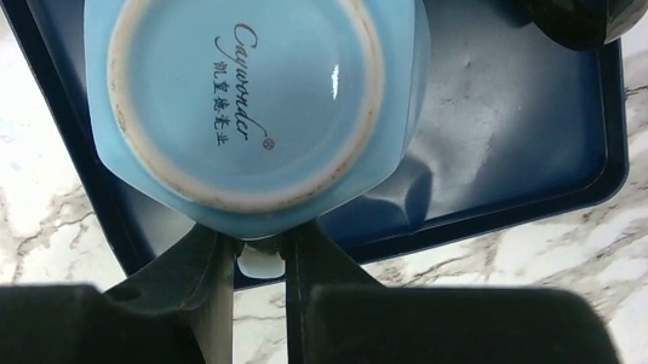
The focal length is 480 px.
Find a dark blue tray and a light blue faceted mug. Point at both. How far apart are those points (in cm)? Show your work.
Dark blue tray: pixel (520, 143), depth ~ 19.5 cm
Light blue faceted mug: pixel (257, 34), depth ~ 7.9 cm
Gap across the image ~ 10.4 cm
Depth gap = 19.5 - 7.9 = 11.6 cm
Distance = sqrt(gap across the image**2 + depth gap**2) = sqrt(10.4**2 + 11.6**2) = 15.6 cm
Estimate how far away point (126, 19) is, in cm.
7.9
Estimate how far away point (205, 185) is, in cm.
8.8
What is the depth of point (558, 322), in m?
0.032
